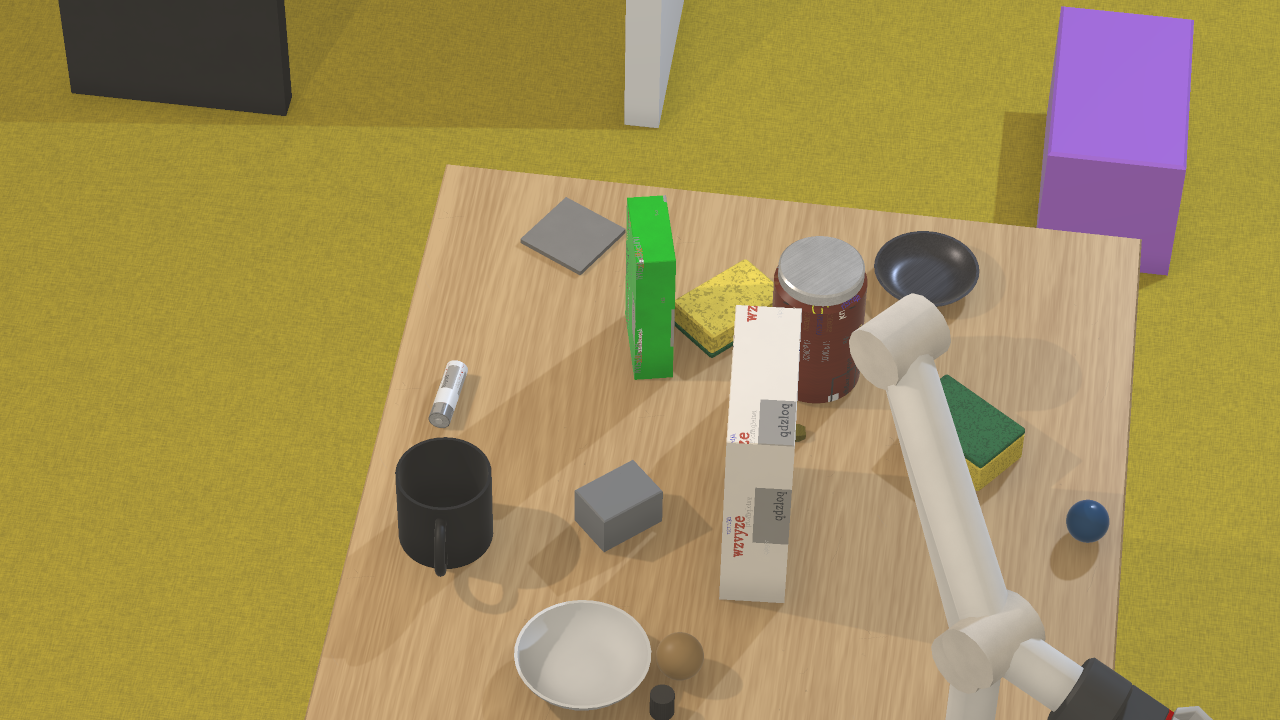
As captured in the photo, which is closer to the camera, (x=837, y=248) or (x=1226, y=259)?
(x=837, y=248)

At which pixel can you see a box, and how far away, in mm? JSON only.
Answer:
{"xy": [650, 287], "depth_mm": 3317}

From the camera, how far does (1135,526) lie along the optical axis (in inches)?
176.27

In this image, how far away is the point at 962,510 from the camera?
9.102 feet

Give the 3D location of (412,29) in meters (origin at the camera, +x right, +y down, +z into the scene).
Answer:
(-0.326, -0.473, 5.093)

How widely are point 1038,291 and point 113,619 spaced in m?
1.40

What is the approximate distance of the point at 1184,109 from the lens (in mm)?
4701

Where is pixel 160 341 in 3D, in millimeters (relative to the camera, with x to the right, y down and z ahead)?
(-630, -24, 4672)

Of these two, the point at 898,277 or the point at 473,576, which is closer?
the point at 473,576

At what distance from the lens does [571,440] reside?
11.011 feet

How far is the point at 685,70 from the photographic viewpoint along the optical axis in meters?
5.04

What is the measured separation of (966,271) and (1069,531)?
0.34 metres

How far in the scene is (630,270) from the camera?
336.6 centimetres

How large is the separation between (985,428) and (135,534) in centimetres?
148.4

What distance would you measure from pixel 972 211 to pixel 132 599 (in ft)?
4.20

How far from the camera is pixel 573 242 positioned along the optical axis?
138.84 inches

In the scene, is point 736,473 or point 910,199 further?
point 910,199

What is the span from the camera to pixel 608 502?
3246 millimetres

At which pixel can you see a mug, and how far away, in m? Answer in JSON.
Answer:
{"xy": [444, 503], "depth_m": 3.296}
